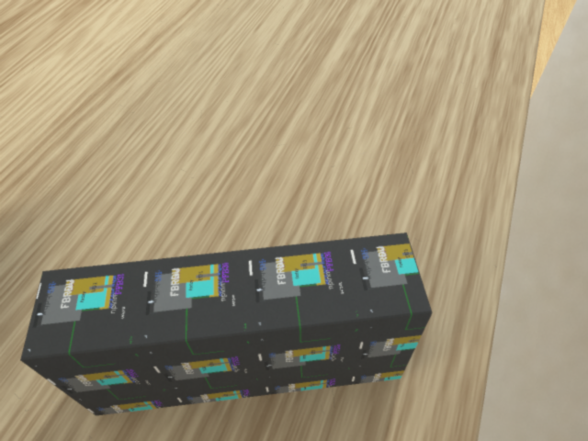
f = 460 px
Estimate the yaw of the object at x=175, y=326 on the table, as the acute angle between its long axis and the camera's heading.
Roughly 85 deg
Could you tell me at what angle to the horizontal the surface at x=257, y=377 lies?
Roughly 90 deg
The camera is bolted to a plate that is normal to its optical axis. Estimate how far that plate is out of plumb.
Roughly 53 deg
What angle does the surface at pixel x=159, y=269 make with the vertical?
Roughly 90 deg
